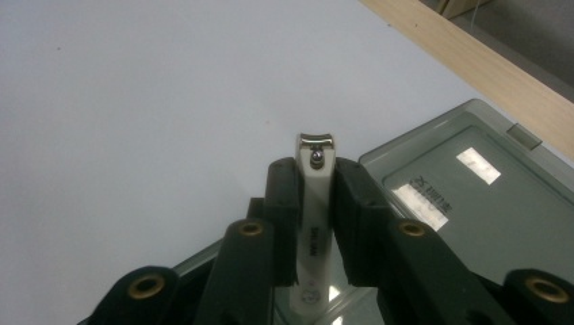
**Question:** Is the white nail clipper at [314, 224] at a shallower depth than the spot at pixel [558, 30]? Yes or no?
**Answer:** yes

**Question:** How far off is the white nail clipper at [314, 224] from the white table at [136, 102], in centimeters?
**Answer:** roughly 17.4 centimeters

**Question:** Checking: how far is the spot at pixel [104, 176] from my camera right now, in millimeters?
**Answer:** roughly 173 millimeters

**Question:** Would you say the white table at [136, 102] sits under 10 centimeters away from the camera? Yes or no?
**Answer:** no

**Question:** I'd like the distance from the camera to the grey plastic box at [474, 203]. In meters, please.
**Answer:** roughly 0.175 meters

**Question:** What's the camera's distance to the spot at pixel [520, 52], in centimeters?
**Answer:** roughly 136.2 centimeters

